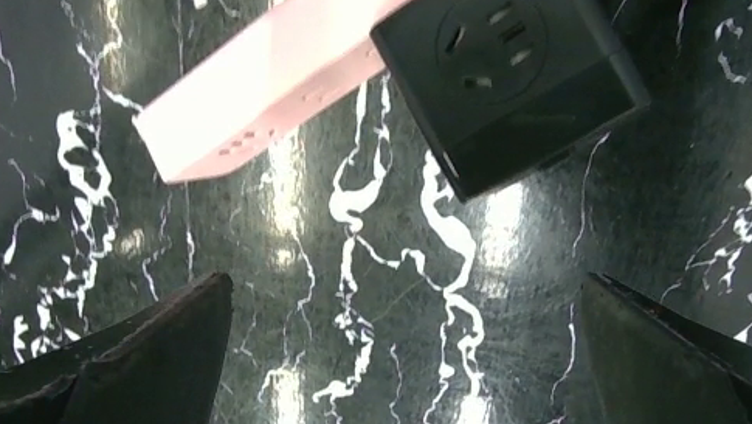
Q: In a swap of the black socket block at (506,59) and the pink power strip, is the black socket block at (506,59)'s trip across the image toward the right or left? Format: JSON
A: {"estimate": "left"}
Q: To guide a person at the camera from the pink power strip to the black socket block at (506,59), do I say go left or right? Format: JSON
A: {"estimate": "right"}
